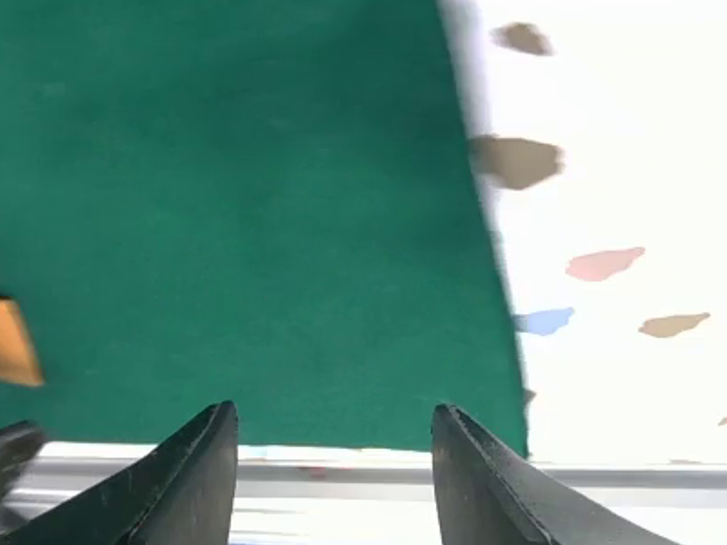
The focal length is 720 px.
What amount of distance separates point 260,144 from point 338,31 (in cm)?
3.4

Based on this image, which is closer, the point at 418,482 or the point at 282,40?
the point at 282,40

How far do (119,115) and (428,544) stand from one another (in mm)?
260

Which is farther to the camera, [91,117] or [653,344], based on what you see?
[653,344]

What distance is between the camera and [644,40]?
0.13 metres

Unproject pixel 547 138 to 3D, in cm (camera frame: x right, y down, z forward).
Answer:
(3.8, -2.7, 15.1)

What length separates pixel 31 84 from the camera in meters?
0.15

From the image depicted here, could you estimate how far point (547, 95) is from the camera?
0.14 m

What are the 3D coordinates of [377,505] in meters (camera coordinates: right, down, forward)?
(0.006, 0.105, 0.314)

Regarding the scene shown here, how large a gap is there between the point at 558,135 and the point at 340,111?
45 millimetres

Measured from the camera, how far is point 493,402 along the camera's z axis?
223 millimetres

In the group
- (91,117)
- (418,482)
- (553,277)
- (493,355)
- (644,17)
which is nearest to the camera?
(644,17)

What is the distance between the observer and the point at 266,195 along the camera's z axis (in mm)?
170

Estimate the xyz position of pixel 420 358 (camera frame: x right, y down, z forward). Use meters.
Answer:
(0.017, 0.026, 0.212)

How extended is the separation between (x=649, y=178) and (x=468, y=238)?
0.04 m

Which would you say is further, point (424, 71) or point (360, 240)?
point (360, 240)

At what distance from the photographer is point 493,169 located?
159mm

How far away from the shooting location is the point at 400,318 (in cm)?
19.8

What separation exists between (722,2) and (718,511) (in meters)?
0.21

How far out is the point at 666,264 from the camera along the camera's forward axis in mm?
173

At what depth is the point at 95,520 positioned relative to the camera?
8.3 cm

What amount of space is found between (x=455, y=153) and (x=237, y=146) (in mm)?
47

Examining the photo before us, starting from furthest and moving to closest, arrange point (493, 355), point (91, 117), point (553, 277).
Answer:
point (493, 355)
point (553, 277)
point (91, 117)
